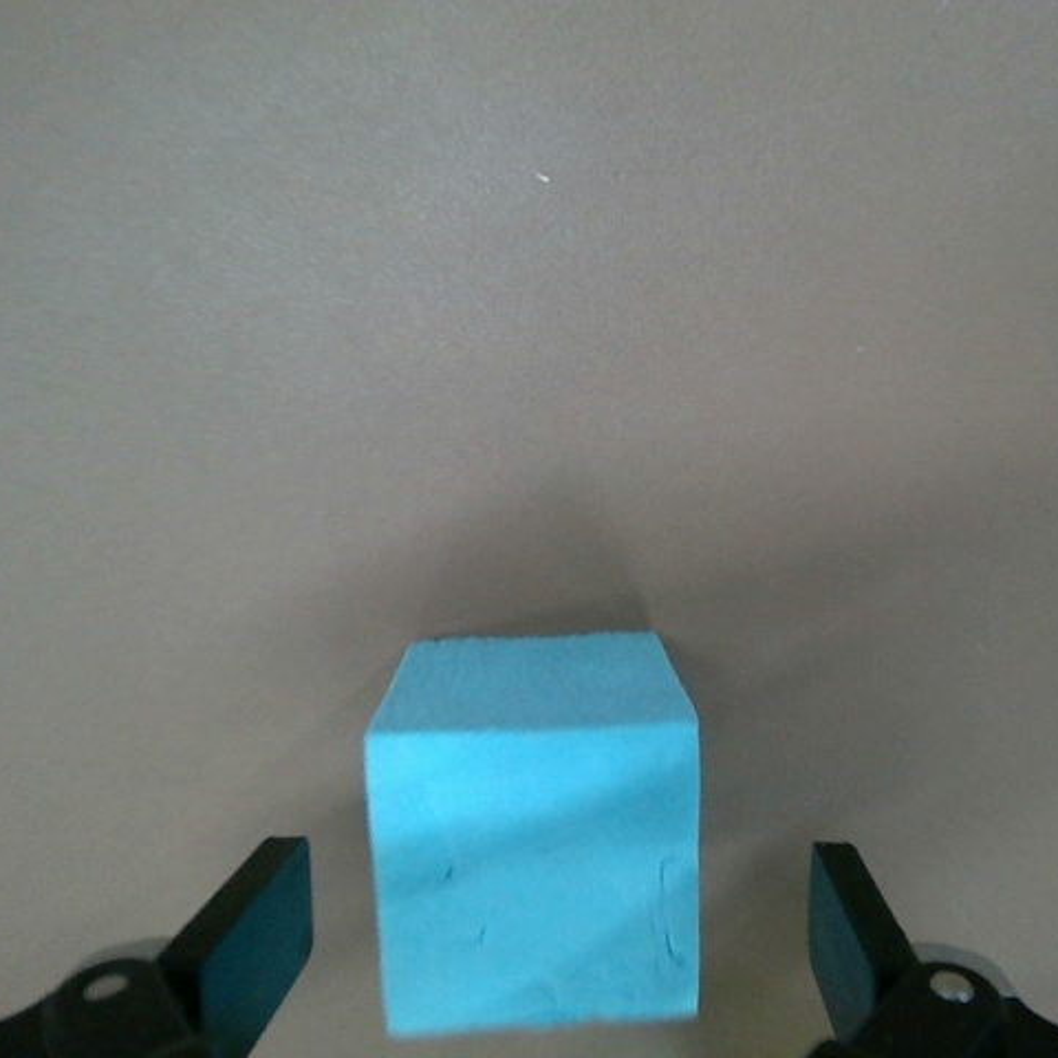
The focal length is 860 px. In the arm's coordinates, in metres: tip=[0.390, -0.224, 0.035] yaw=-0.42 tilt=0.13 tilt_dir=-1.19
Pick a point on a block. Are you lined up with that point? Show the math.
Block: at (534, 860)
Spot straight below the gripper: (563, 861)
Offset right in the picture ≈ -0.005 m
Offset up in the picture ≈ 0.006 m
Picture right, in the arm's axes = (cos(yaw), sin(yaw)) = (cos(-0.42), sin(-0.42)) = (0.913, -0.408)
Picture up, in the arm's axes = (-sin(yaw), cos(yaw)) = (0.408, 0.913)
Move = offset right * picture right + offset up * picture up = -0.005 * (0.913, -0.408) + 0.006 * (0.408, 0.913) = (-0.002, 0.008) m
Goal = tip + move = (0.390, -0.224) + (-0.002, 0.008) = (0.388, -0.216) m
Length of the move = sqrt((-0.002)^2 + 0.008^2) = 0.008 m
Lined up (within 0.02 m)? 0.008 < 0.02, so yes
